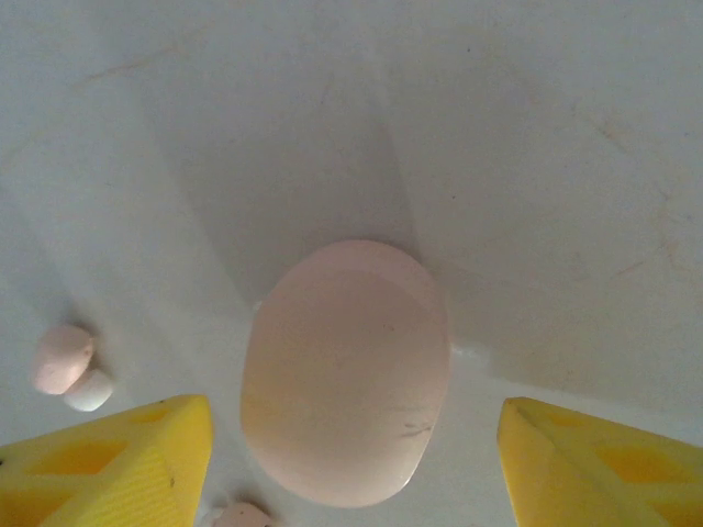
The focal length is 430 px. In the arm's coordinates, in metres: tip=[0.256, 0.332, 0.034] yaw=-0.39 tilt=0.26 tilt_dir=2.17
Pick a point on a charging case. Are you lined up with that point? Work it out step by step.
Charging case: at (346, 373)
Going straight down, the gripper lands at: (355, 417)
Error right in the image ≈ -0.002 m
Error up in the image ≈ 0.014 m
Image right, in the arm's axes = (cos(yaw), sin(yaw)) = (cos(-0.39), sin(-0.39)) = (0.925, -0.380)
Image up, in the arm's axes = (-sin(yaw), cos(yaw)) = (0.380, 0.925)
Move = error right * image right + error up * image up = -0.002 * (0.925, -0.380) + 0.014 * (0.380, 0.925) = (0.003, 0.014) m
Target = tip + move = (0.256, 0.332) + (0.003, 0.014) = (0.259, 0.346) m
Distance to move = sqrt(0.003^2 + 0.014^2) = 0.014 m
Lined up (within 0.02 m)? 0.014 < 0.02, so yes
